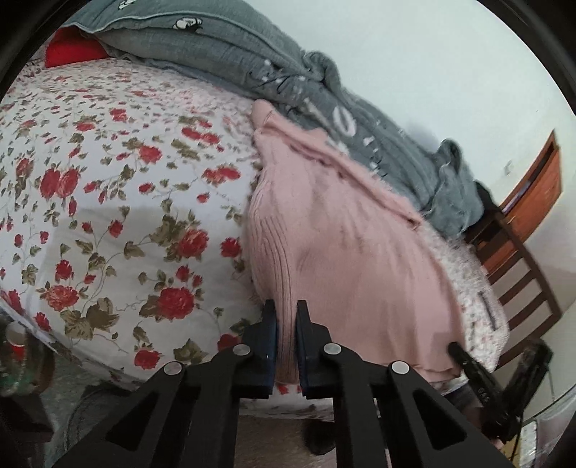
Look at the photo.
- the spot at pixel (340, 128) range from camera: 53.4cm
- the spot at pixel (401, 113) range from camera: 77.2cm
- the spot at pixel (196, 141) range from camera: 17.8cm
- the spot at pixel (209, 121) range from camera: 21.7cm
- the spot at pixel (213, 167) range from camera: 16.7cm
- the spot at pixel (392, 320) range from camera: 18.5cm
